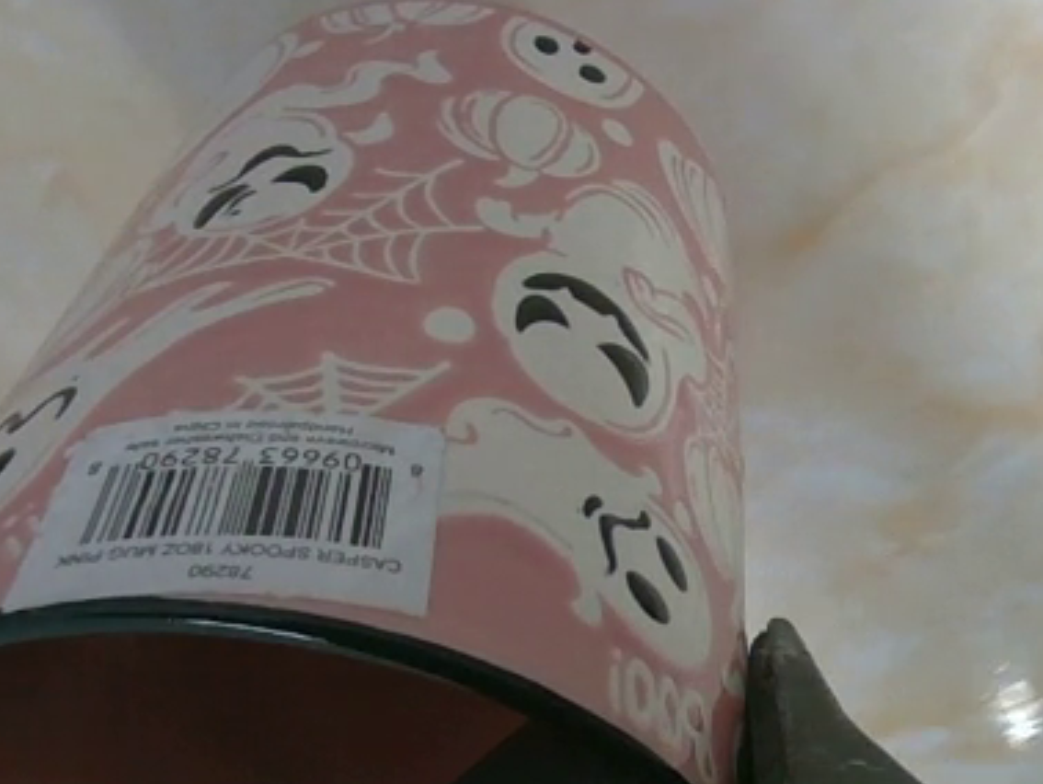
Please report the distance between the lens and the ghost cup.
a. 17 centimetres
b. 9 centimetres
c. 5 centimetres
b
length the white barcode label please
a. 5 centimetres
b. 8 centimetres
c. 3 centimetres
c
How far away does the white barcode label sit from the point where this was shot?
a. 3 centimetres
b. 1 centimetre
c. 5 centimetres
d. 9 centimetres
d
